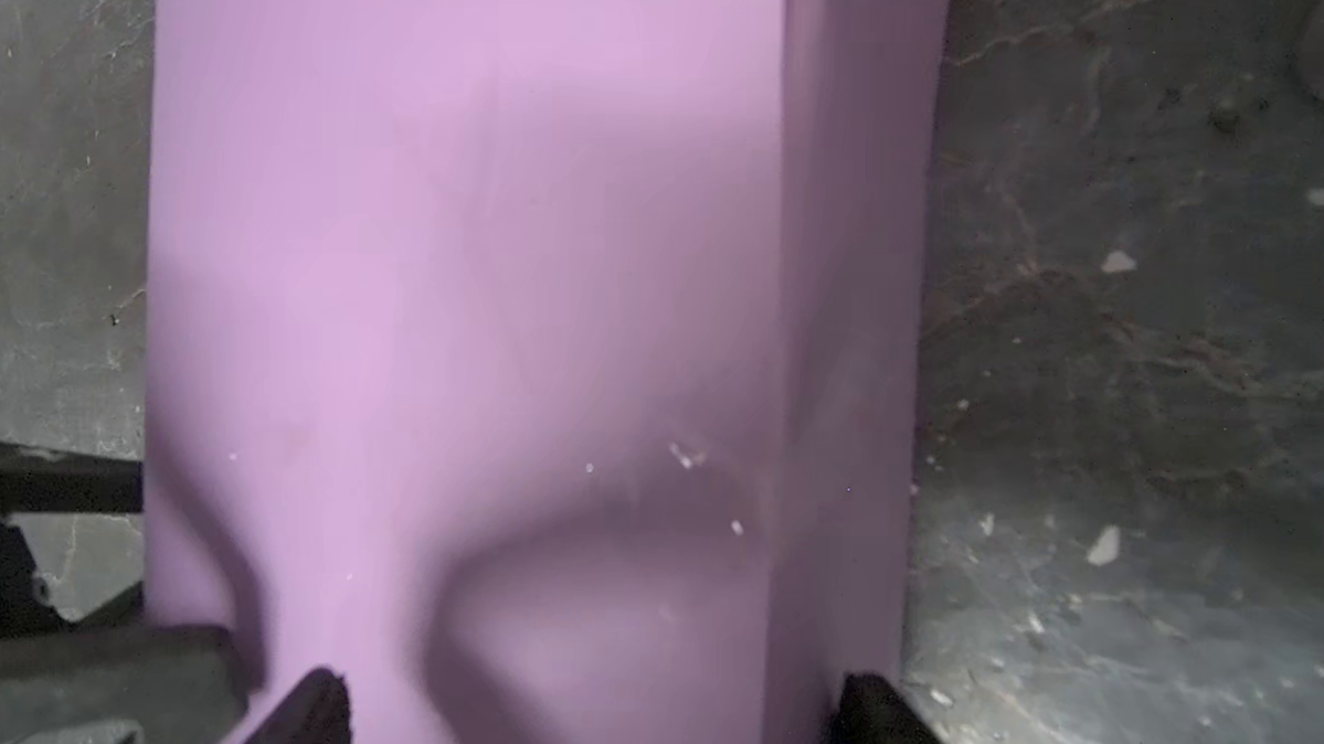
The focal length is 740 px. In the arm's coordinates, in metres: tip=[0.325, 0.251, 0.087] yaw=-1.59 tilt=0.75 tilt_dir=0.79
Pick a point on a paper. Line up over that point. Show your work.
Paper: at (476, 135)
Going straight down, the gripper lands at: (588, 705)
Offset right in the image ≈ -0.011 m
Offset up in the image ≈ 0.067 m
Image right, in the arm's axes = (cos(yaw), sin(yaw)) = (cos(-1.59), sin(-1.59)) = (-0.019, -1.000)
Image up, in the arm's axes = (-sin(yaw), cos(yaw)) = (1.000, -0.019)
Move = offset right · image right + offset up · image up = -0.011 · (-0.019, -1.000) + 0.067 · (1.000, -0.019) = (0.067, 0.010) m
Target = tip + move = (0.325, 0.251) + (0.067, 0.010) = (0.392, 0.261) m
Length of the move = √(0.067² + 0.010²) = 0.068 m
Lined up before moving (within 0.02 m)? 0.068 ≥ 0.02, so no
